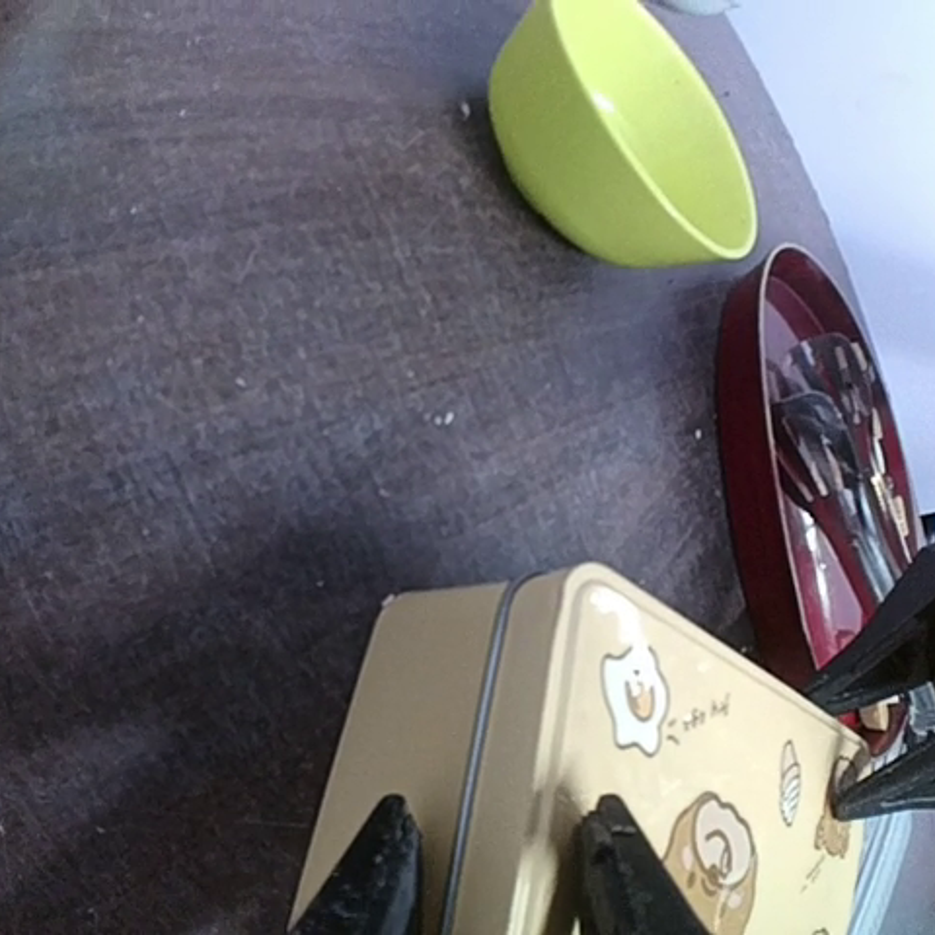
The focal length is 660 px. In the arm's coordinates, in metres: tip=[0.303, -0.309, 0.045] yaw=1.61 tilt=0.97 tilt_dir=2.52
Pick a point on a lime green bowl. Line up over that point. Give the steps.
Lime green bowl: pixel (614, 135)
Spot straight below the gripper: (497, 827)
Gap right in the picture ~ 0.031 m
Gap up in the picture ~ 0.153 m
Picture right, in the arm's axes = (cos(yaw), sin(yaw)) = (cos(1.61), sin(1.61)) = (-0.039, 0.999)
Picture up, in the arm's axes = (-sin(yaw), cos(yaw)) = (-0.999, -0.039)
Move = gap right * picture right + gap up * picture up = 0.031 * (-0.039, 0.999) + 0.153 * (-0.999, -0.039) = (-0.154, 0.025) m
New position = tip + move = (0.303, -0.309) + (-0.154, 0.025) = (0.149, -0.284) m
Distance to move = sqrt((-0.154)**2 + 0.025**2) = 0.156 m
Lined up before the move (within 0.02 m)? 0.156 >= 0.02, so no
